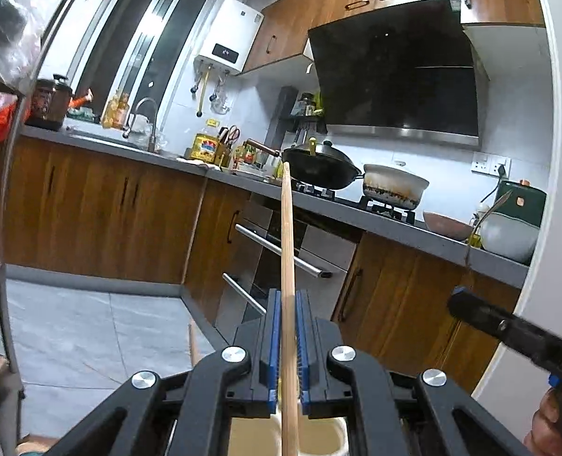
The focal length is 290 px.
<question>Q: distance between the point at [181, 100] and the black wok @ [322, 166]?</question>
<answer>127.9 cm</answer>
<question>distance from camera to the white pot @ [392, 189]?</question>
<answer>89.4 cm</answer>
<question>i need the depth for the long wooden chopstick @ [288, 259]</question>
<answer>14.1 cm</answer>
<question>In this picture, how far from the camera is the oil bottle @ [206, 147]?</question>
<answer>176.8 cm</answer>
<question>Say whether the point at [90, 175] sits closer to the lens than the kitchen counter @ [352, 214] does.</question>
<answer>Nope</answer>
